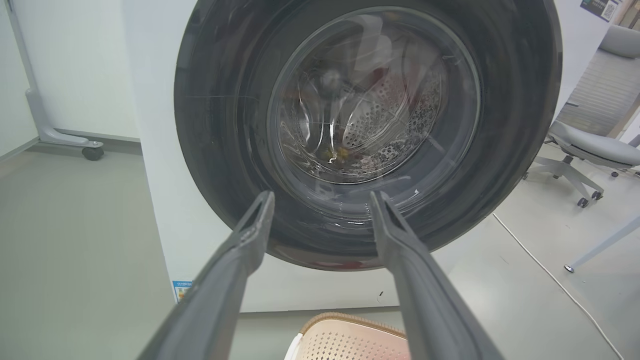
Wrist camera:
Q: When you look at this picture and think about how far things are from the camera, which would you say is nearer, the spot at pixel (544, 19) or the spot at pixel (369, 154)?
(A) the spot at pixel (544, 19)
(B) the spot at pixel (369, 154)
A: A
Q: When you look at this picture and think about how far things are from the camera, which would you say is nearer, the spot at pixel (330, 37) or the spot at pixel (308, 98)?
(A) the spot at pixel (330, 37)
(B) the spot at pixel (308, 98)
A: A
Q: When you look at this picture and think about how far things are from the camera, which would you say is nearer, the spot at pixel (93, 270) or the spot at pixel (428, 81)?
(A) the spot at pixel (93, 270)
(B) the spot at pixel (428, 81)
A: B
